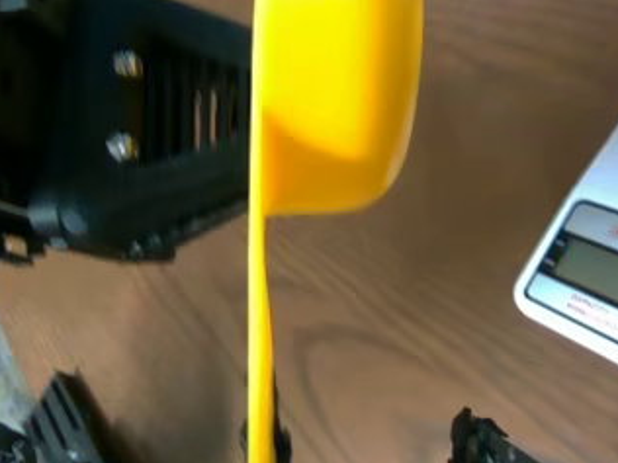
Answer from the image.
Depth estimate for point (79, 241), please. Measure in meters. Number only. 0.154
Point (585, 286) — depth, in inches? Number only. 12.4
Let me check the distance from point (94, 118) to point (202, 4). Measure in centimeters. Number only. 68.8
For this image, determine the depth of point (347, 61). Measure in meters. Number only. 0.106
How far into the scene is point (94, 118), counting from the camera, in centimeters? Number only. 15.1
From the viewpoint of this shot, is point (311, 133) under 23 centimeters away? yes
